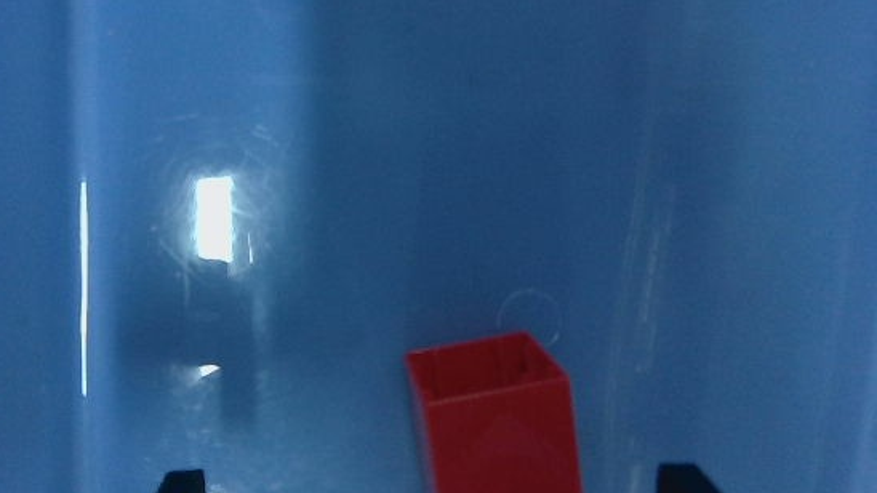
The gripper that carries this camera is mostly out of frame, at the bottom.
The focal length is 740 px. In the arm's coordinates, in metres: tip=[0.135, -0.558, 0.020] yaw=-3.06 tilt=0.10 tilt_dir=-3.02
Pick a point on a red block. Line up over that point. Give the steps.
Red block: at (495, 394)
Where the gripper would land: (426, 483)
Error right in the picture ≈ 0.013 m
Error up in the picture ≈ 0.022 m
Picture right, in the arm's axes = (cos(yaw), sin(yaw)) = (cos(-3.06), sin(-3.06)) = (-0.997, -0.082)
Picture up, in the arm's axes = (-sin(yaw), cos(yaw)) = (0.082, -0.997)
Move = error right × picture right + error up × picture up = 0.013 × (-0.997, -0.082) + 0.022 × (0.082, -0.997) = (-0.011, -0.023) m
New position = tip + move = (0.135, -0.558) + (-0.011, -0.023) = (0.124, -0.581) m
Distance to move = √((-0.011)² + (-0.023)²) = 0.025 m
Lined up to begin with (within 0.02 m)? 0.025 ≥ 0.02, so no
